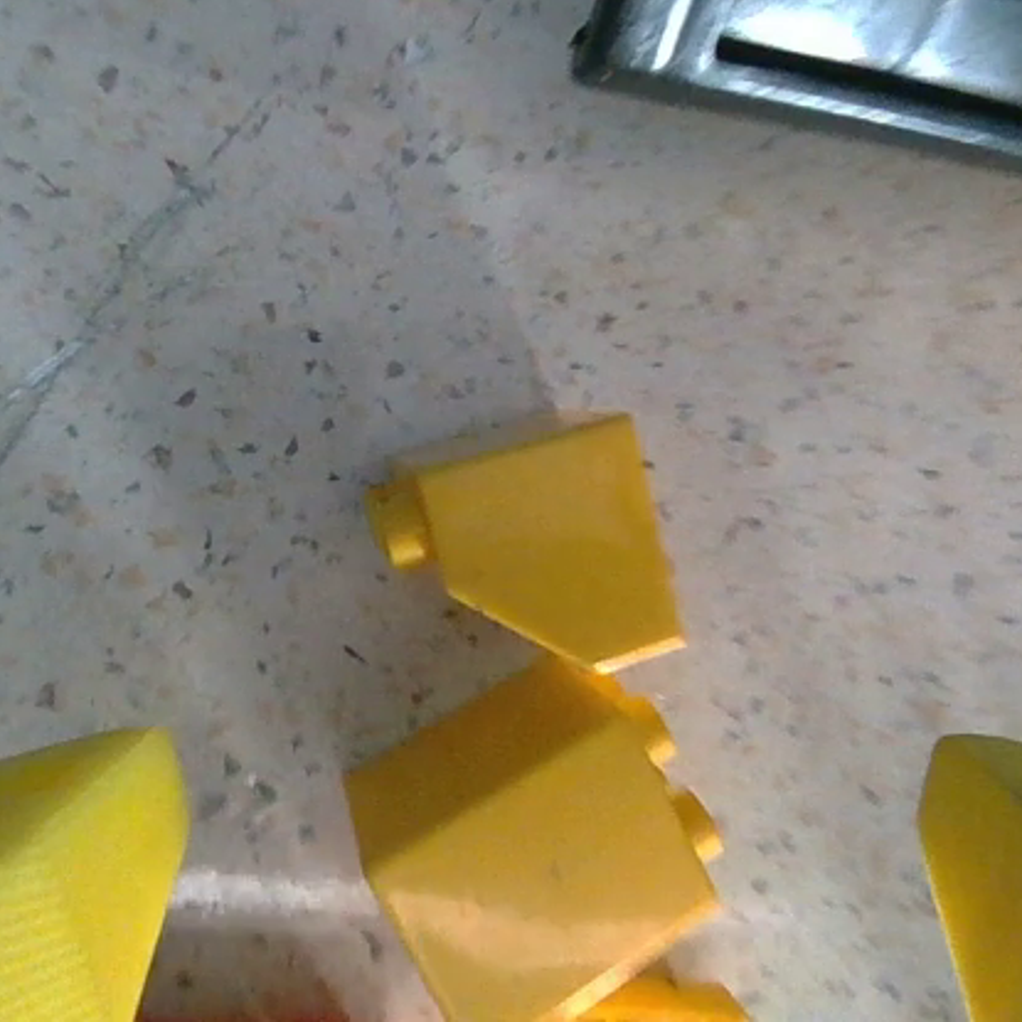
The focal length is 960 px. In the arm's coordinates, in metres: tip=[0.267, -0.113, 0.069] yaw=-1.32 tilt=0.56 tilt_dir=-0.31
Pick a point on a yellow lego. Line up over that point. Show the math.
Yellow lego: at (533, 836)
Spot straight below the gripper: (433, 647)
Offset right in the picture ≈ 0.007 m
Offset up in the picture ≈ -0.017 m
Picture right, in the arm's axes = (cos(yaw), sin(yaw)) = (cos(-1.32), sin(-1.32)) = (0.248, -0.969)
Picture up, in the arm's axes = (-sin(yaw), cos(yaw)) = (0.969, 0.248)
Move = offset right × picture right + offset up × picture up = 0.007 × (0.248, -0.969) + (-0.017) × (0.969, 0.248) = (-0.015, -0.011) m
Goal = tip + move = (0.267, -0.113) + (-0.015, -0.011) = (0.252, -0.124) m
Length of the move = √((-0.015)² + (-0.011)²) = 0.019 m
Lined up to begin with (within 0.02 m)? 0.019 < 0.02, so yes
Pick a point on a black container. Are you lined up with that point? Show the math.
Black container: at (956, 11)
Spot straight below the gripper: (433, 647)
Offset right in the picture ≈ 0.060 m
Offset up in the picture ≈ 0.089 m
Picture right, in the arm's axes = (cos(yaw), sin(yaw)) = (cos(-1.32), sin(-1.32)) = (0.248, -0.969)
Picture up, in the arm's axes = (-sin(yaw), cos(yaw)) = (0.969, 0.248)
Move = offset right × picture right + offset up × picture up = 0.060 × (0.248, -0.969) + 0.089 × (0.969, 0.248) = (0.101, -0.036) m
Goal = tip + move = (0.267, -0.113) + (0.101, -0.036) = (0.368, -0.149) m
Length of the move = √(0.101² + (-0.036)²) = 0.107 m
Lined up (within 0.02 m)? 0.107 ≥ 0.02, so no
